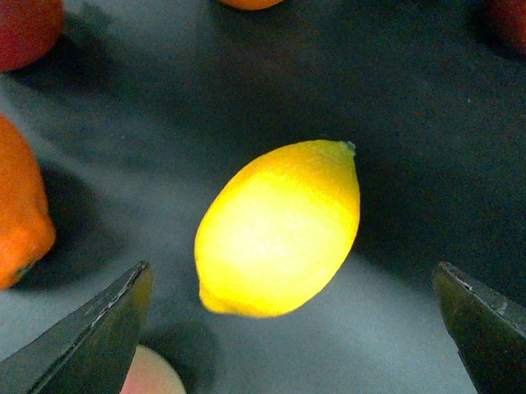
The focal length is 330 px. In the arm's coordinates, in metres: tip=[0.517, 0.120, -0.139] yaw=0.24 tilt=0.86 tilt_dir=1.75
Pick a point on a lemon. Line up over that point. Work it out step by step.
Lemon: pixel (279, 230)
Where the gripper would land: (279, 280)
Error right in the image ≈ 0.000 m
Error up in the image ≈ 0.017 m
Image right, in the arm's axes = (cos(yaw), sin(yaw)) = (cos(0.24), sin(0.24)) = (0.971, 0.238)
Image up, in the arm's axes = (-sin(yaw), cos(yaw)) = (-0.238, 0.971)
Move = error right × image right + error up × image up = 0.000 × (0.971, 0.238) + 0.017 × (-0.238, 0.971) = (-0.004, 0.017) m
Goal = tip + move = (0.517, 0.120) + (-0.004, 0.017) = (0.513, 0.137) m
Distance to move = √((-0.004)² + 0.017²) = 0.017 m
Lined up before the move (within 0.02 m)? 0.017 < 0.02, so yes
